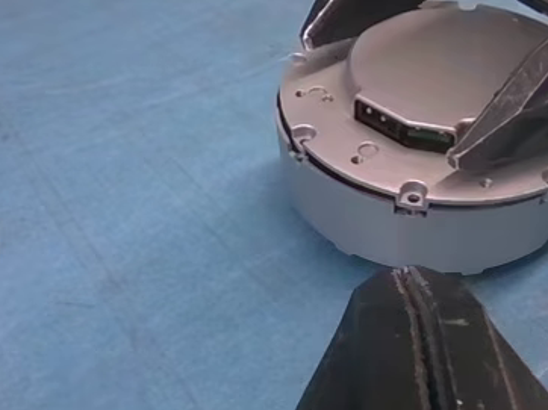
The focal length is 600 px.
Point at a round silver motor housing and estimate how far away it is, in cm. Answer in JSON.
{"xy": [374, 108], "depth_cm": 15.3}
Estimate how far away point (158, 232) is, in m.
0.19
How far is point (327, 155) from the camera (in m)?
0.15
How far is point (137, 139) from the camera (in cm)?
23.1
